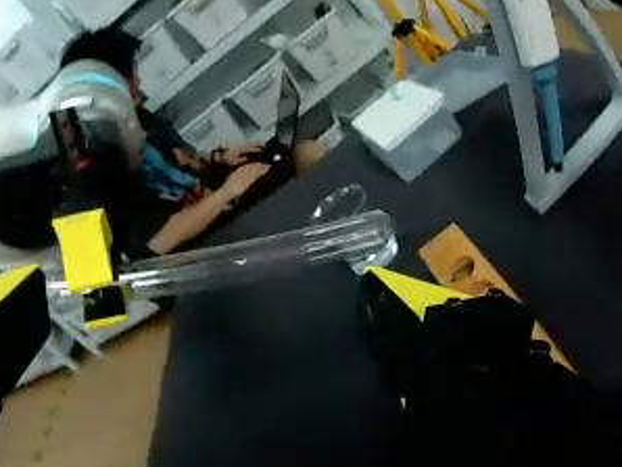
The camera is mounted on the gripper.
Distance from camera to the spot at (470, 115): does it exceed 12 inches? Yes
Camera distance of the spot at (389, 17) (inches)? Around 65.6 inches
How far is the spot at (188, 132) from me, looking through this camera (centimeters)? Around 180.3 centimeters
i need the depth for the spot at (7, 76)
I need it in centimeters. Around 156.3 centimeters
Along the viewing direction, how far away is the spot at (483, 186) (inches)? Around 18.2 inches
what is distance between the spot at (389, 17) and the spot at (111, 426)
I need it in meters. Around 2.178 meters
